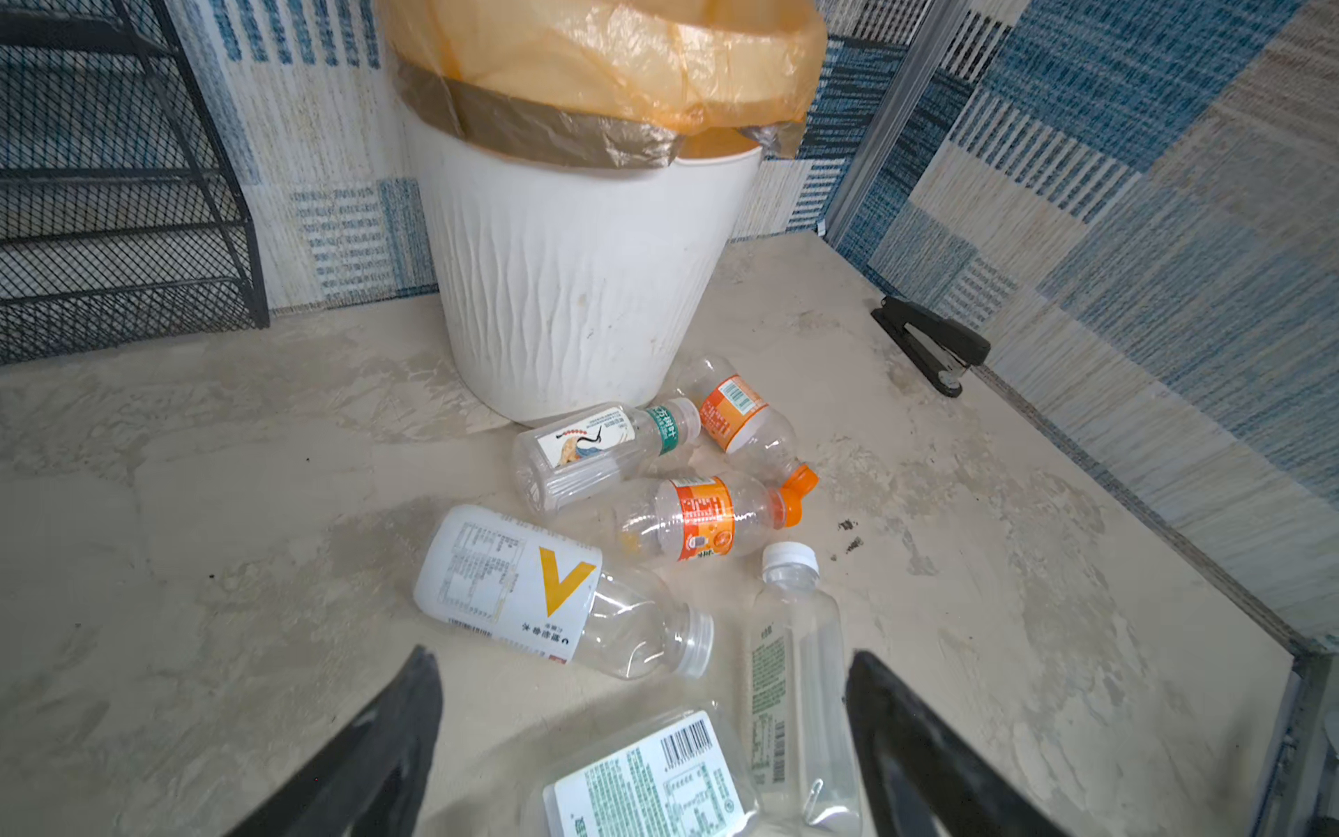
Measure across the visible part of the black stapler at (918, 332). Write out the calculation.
True span ≈ 13.1 cm
Opposite edges: (881, 305), (966, 368)
Span in the image = √((966 - 881)² + (368 - 305)²) = 106 px
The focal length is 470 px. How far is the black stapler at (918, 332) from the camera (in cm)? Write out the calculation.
Depth = focal length × true span / span in the image = 470 × 13.1 / 106 = 58.1 cm
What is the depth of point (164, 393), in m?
0.365
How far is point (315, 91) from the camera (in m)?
0.365
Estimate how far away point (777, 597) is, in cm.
32.7
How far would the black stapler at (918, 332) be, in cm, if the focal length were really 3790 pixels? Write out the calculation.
Depth = focal length × true span / span in the image = 3790 × 13.1 / 106 = 468.4 cm
